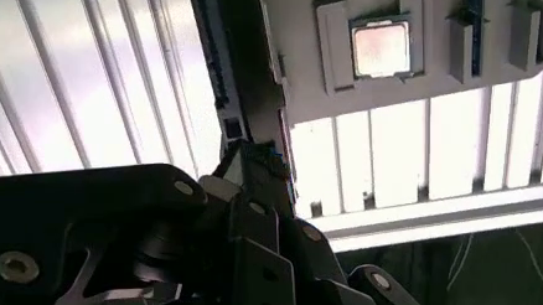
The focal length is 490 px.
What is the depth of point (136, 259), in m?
0.106
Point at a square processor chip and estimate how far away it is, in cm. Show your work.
Pixel: (381, 42)
Edges: (353, 50), (409, 46)
Size in pixels = √((409 - 353)² + (50 - 46)²) = 56 px
Real size ≈ 3.2 cm
Distance = focal length × real size / size in pixels = 490 × 3.2 / 56 = 28.0 cm
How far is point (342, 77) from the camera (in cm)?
30.4
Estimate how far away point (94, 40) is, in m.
0.315
